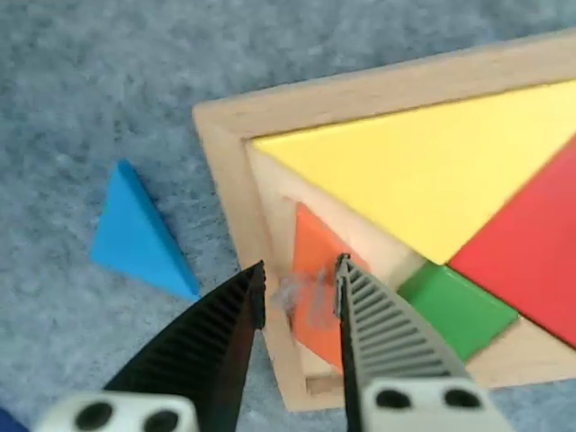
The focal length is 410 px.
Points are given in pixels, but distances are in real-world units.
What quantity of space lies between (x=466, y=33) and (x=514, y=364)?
0.376 feet

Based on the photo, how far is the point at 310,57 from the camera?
10.6 cm

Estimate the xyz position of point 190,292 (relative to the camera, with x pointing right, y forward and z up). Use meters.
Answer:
(-0.031, 0.130, -0.024)

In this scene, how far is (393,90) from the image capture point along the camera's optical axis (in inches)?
3.97

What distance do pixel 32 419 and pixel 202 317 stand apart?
0.436ft

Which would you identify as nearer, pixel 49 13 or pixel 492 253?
pixel 49 13

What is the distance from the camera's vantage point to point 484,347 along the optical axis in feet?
0.474

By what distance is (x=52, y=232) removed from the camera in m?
0.131

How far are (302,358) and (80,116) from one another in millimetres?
110

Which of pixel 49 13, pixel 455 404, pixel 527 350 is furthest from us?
pixel 527 350

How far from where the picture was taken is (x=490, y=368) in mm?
148

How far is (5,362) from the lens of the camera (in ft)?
0.522

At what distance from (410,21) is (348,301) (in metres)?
0.072

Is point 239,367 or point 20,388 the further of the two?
point 20,388

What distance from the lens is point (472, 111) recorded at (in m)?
0.103

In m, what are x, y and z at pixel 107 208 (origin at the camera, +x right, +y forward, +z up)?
(-0.052, 0.117, 0.003)

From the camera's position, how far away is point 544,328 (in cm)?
13.9

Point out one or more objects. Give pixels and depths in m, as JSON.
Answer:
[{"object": "light-blue triangle", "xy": [139, 238], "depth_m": 0.121}]
